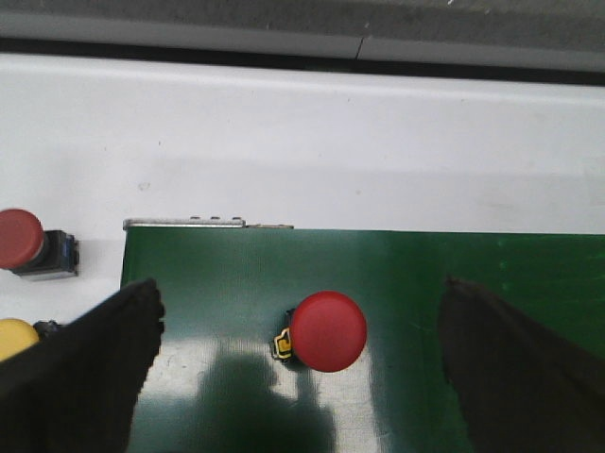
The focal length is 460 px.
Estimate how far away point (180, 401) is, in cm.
27.4
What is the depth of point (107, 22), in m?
0.374
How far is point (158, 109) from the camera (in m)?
0.403
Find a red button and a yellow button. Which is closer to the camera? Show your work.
Red button: pixel (328, 329), depth ~ 22.2 cm
Yellow button: pixel (17, 335), depth ~ 26.9 cm
Compare the depths: 22.2 < 26.9
Closer: red button
